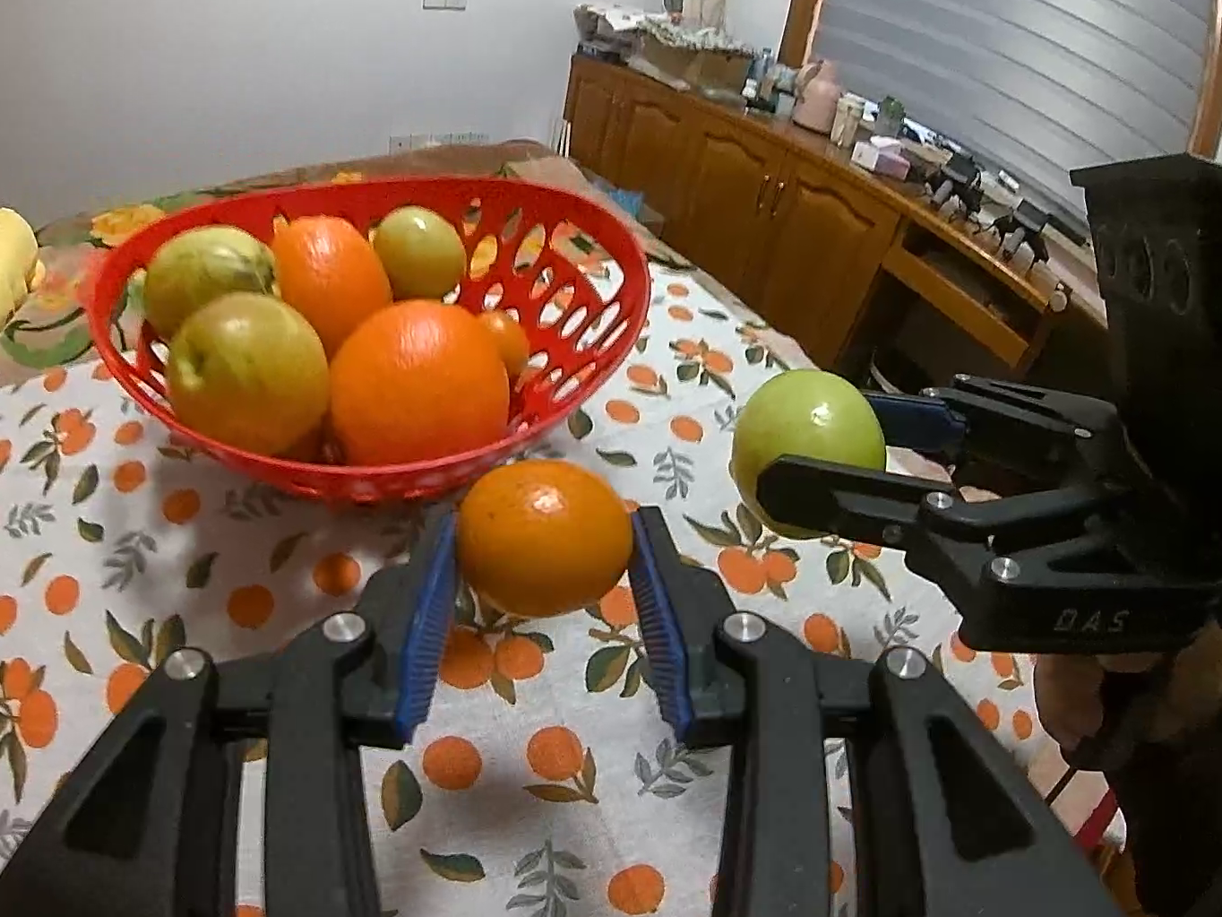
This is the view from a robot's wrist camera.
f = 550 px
If a box is put right beside the small orange @ <544, 535> on its right-hand side in the picture, is it horizontally closer to the apple than the small orange @ <544, 535> is?
=> Yes.
Starting at the small orange @ <544, 535> in the picture, which direction, right or left, leads horizontally to the apple?
=> Right.
